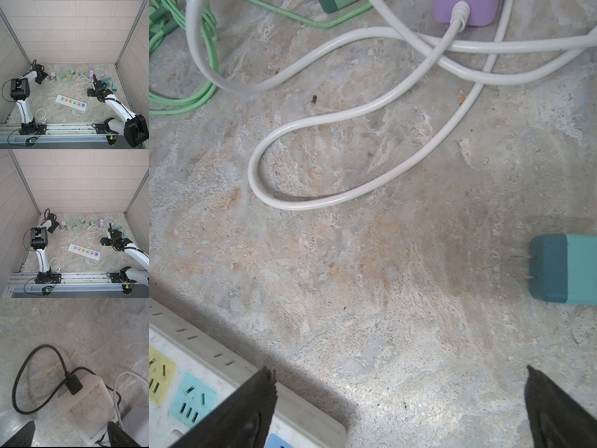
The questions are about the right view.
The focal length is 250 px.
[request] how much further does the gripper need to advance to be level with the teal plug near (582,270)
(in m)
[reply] 0.068 meters
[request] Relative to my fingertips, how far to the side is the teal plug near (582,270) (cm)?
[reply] right by 11.6 centimeters
